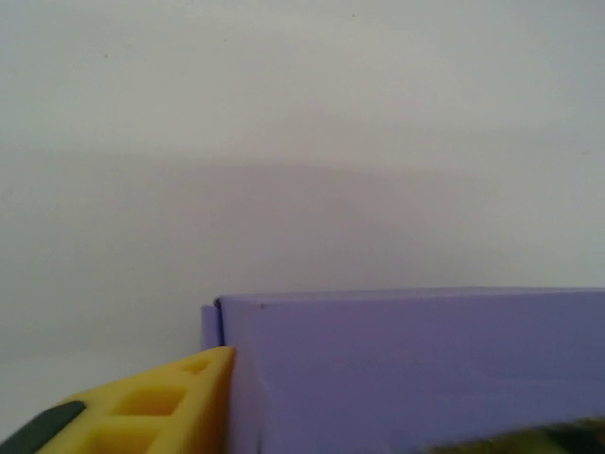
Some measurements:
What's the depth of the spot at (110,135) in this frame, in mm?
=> 211 millimeters or so.
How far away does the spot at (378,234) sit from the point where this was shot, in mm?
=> About 237 millimeters.
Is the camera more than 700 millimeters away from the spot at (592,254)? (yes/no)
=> no
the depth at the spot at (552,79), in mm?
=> Roughly 354 millimeters.
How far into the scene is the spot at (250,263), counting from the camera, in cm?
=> That's 20.7 centimeters.
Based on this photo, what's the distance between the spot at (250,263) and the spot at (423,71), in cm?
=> I'd say 22.1 centimeters.
